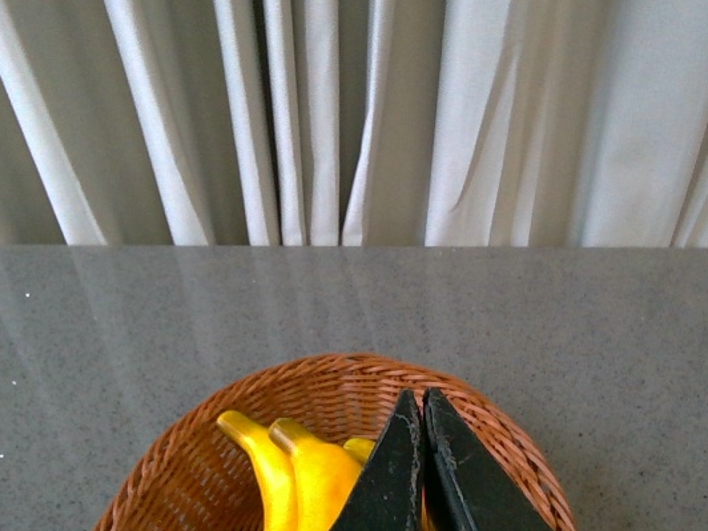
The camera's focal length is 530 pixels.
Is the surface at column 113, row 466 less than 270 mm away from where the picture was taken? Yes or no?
no
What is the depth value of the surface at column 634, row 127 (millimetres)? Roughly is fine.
537 mm
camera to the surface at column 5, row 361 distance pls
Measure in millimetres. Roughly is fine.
489 mm
